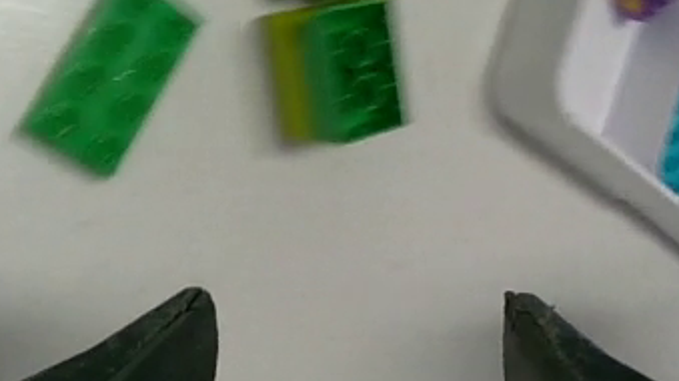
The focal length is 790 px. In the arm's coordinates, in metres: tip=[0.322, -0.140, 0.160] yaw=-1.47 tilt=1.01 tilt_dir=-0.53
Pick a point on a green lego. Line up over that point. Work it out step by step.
Green lego: pixel (105, 87)
Where the gripper would land: (58, 226)
Gap right in the image ≈ 0.013 m
Gap up in the image ≈ 0.045 m
Image right, in the arm's axes = (cos(yaw), sin(yaw)) = (cos(-1.47), sin(-1.47)) = (0.101, -0.995)
Image up, in the arm's axes = (-sin(yaw), cos(yaw)) = (0.995, 0.101)
Move = gap right × image right + gap up × image up = 0.013 × (0.101, -0.995) + 0.045 × (0.995, 0.101) = (0.046, -0.008) m
Target = tip + move = (0.322, -0.140) + (0.046, -0.008) = (0.368, -0.148) m
Length of the move = √(0.046² + (-0.008)²) = 0.047 m
Lined up to begin with (within 0.02 m)? 0.047 ≥ 0.02, so no
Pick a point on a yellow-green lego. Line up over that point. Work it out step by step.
Yellow-green lego: pixel (283, 27)
Where the gripper would land: (58, 226)
Gap right in the image ≈ 0.077 m
Gap up in the image ≈ 0.069 m
Image right, in the arm's axes = (cos(yaw), sin(yaw)) = (cos(-1.47), sin(-1.47)) = (0.101, -0.995)
Image up, in the arm's axes = (-sin(yaw), cos(yaw)) = (0.995, 0.101)
Move = gap right × image right + gap up × image up = 0.077 × (0.101, -0.995) + 0.069 × (0.995, 0.101) = (0.076, -0.070) m
Target = tip + move = (0.322, -0.140) + (0.076, -0.070) = (0.398, -0.210) m
Length of the move = √(0.076² + (-0.070)²) = 0.103 m
Lined up to begin with (within 0.02 m)? 0.103 ≥ 0.02, so no
